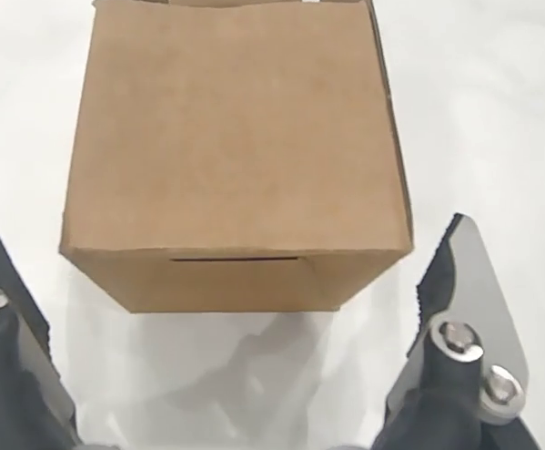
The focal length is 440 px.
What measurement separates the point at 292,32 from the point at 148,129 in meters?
0.050

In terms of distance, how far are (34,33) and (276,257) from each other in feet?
0.655

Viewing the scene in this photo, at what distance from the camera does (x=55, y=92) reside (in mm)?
198

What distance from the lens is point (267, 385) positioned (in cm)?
16.1

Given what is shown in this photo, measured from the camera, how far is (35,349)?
80 millimetres

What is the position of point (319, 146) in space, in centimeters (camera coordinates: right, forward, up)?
(1.1, 10.6, 1.9)

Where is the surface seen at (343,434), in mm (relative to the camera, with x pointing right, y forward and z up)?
(24, 157, -72)

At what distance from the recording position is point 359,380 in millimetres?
164

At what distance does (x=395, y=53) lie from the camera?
22.5 centimetres

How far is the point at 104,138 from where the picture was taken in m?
0.102

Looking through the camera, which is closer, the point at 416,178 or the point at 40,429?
the point at 40,429

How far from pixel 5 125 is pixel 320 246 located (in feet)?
0.562

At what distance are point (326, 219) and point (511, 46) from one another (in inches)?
7.90

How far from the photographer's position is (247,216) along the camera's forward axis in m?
0.098

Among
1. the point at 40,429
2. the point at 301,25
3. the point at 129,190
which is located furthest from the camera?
the point at 301,25

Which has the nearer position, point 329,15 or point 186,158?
point 186,158

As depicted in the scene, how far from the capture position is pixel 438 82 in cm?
22.1

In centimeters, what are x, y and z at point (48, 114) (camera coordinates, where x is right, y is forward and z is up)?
(-10.6, 19.3, 5.2)

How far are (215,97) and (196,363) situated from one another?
99 mm

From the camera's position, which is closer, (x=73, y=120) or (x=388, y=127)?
(x=388, y=127)

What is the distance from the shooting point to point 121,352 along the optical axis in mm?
159

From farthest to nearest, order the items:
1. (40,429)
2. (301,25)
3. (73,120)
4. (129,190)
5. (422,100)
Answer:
(422,100), (73,120), (301,25), (129,190), (40,429)
